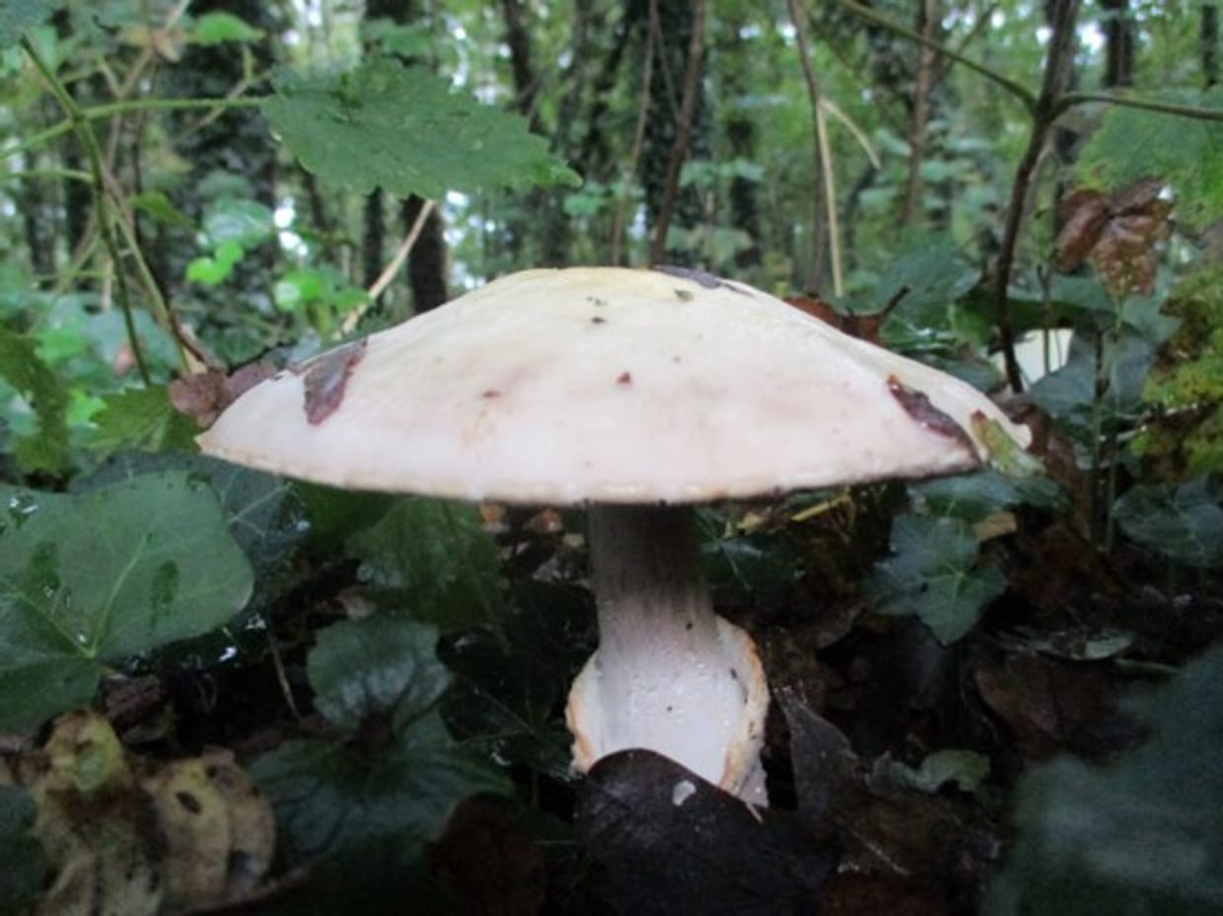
Tell me the distance from the viewpoint to the mushroom located at column 621, row 457. Roughly is fine. Tell me briefly.
Answer: 235 millimeters from the camera.
Tell me the distance from the camera to the nettle leaf located at column 407, row 135. Roughly is fine. Tell me briefly.
Answer: Somewhere near 327 millimeters.
depth of the stem of plant located at column 97, row 198
Roughly is fine. Tell me briefly.
Answer: It's 366 millimeters away.
Not the pixel distance, the real one: how far is the nettle leaf located at column 407, row 135 from the mushroom located at column 621, row 457? Roughly is fine. Tell me briefly.
Answer: Straight line: 116 millimeters.
dist the point at column 426, row 111 to the stem of plant located at column 97, row 198? Roughly is fine. Tell me briefly.
Answer: roughly 81 millimeters
Looking at this photo, is the point at column 426, row 111 or the point at column 179, row 529 farther from where the picture was taken? Tell me briefly.
Answer: The point at column 426, row 111 is further away.
Say how far the point at column 225, row 729 is from the point at column 266, row 575. Roughly is fine. Tell me briefly.
Answer: Estimated: 32 millimeters.
Please report the distance between the lens and the point at column 225, row 729. Roughly is fine. Tell me briefly.
Answer: The point at column 225, row 729 sits about 319 millimeters away.
